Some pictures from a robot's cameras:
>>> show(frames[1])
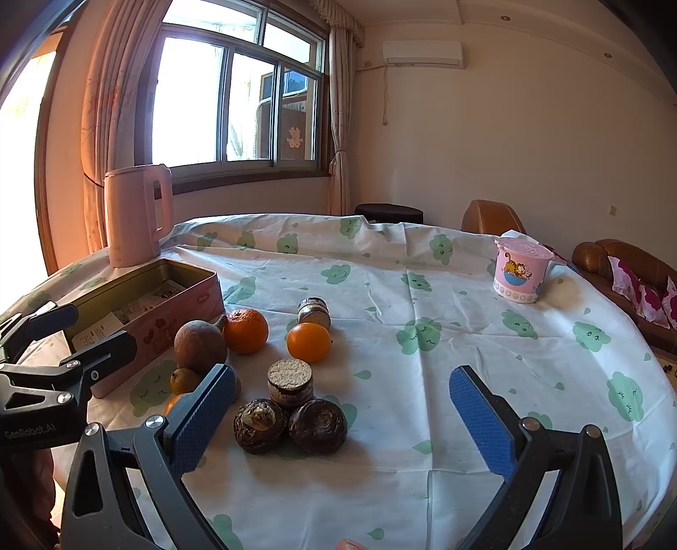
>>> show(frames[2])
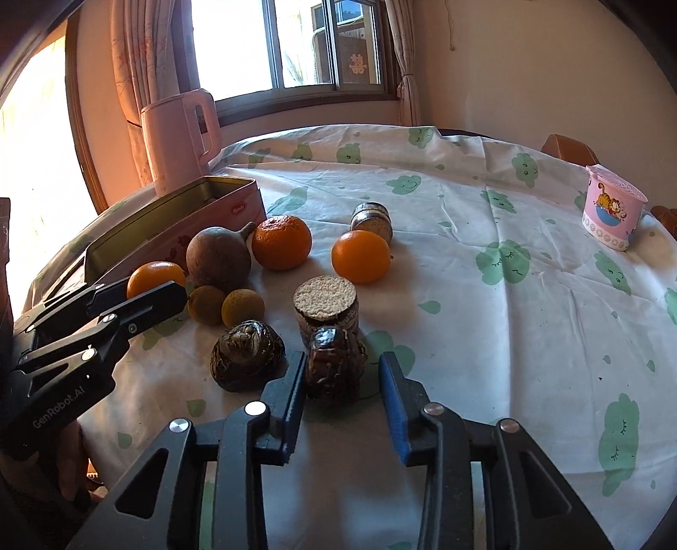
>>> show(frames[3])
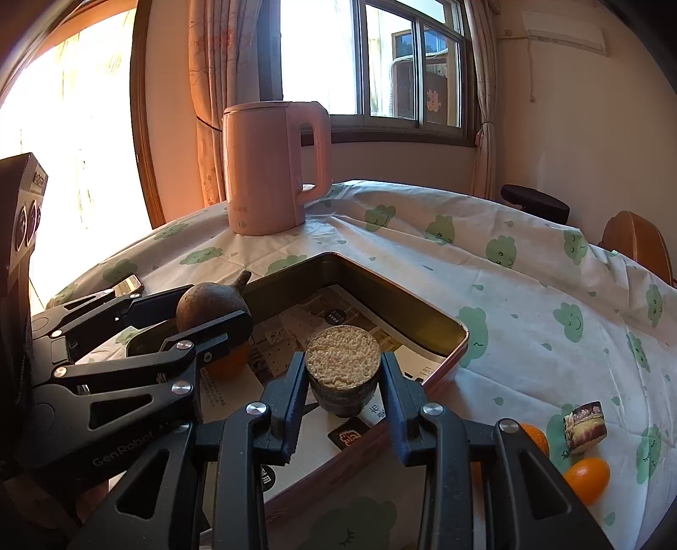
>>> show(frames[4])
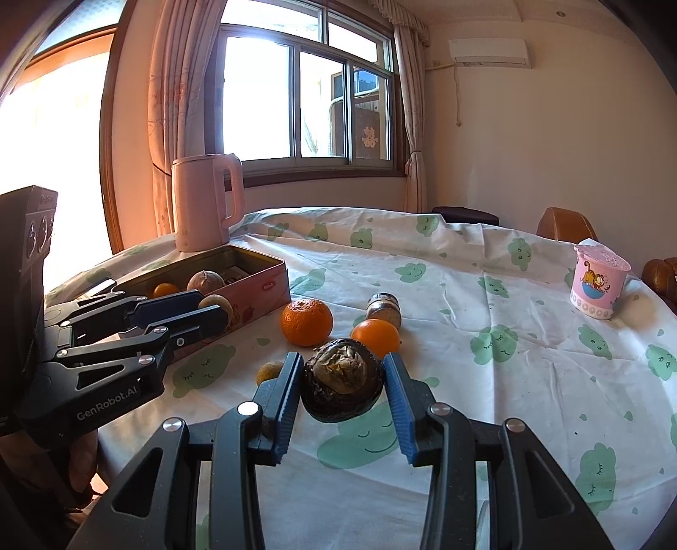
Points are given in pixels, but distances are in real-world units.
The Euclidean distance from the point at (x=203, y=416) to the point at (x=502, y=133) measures 268 centimeters.
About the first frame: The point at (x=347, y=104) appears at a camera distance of 198 centimeters.
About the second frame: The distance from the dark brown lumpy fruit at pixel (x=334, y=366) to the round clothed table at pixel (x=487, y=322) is 10 centimeters.
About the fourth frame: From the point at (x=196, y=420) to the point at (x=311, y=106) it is 190 centimeters.
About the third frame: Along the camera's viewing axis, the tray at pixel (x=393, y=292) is 20 centimeters out.
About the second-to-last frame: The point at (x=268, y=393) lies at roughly 9 centimeters from the camera.
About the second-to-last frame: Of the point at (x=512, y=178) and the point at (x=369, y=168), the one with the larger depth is the point at (x=512, y=178).
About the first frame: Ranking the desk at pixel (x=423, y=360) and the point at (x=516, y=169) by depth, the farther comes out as the point at (x=516, y=169).
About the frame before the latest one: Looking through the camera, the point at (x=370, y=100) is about 117 centimeters away.
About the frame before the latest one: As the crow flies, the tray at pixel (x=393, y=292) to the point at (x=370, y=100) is 146 centimeters.
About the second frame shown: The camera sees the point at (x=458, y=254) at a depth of 19 centimeters.
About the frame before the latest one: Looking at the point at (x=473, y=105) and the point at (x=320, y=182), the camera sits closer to the point at (x=320, y=182).
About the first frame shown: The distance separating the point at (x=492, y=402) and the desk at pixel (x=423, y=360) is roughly 16 centimeters.
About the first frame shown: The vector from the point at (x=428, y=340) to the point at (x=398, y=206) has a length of 224 centimeters.
